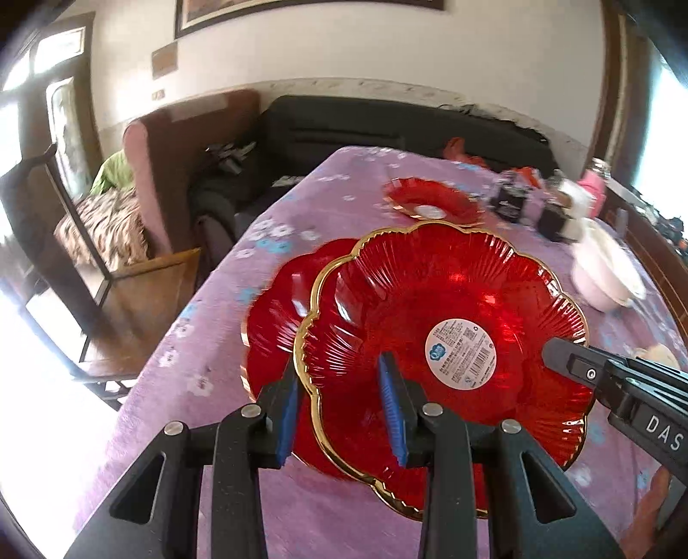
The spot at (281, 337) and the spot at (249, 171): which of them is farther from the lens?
the spot at (249, 171)
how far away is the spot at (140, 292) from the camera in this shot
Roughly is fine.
about 601 millimetres
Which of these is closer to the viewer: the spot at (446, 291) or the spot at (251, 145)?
the spot at (446, 291)
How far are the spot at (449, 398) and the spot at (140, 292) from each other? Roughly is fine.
about 804 millimetres
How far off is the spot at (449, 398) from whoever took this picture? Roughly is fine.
about 118 millimetres
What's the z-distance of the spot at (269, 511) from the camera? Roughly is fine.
about 110 millimetres
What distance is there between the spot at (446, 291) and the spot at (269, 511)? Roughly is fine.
about 173 millimetres
